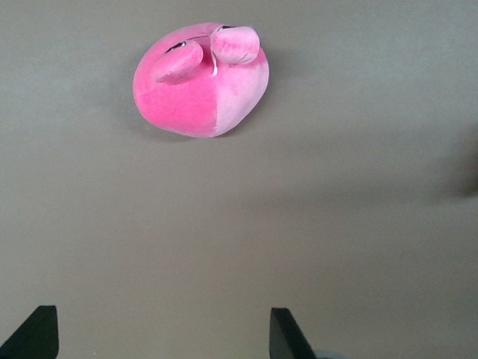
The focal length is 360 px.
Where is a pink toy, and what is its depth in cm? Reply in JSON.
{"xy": [201, 77], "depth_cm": 41.7}
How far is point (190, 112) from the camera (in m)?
0.449
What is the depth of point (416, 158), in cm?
57.6
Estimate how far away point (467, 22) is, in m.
0.530
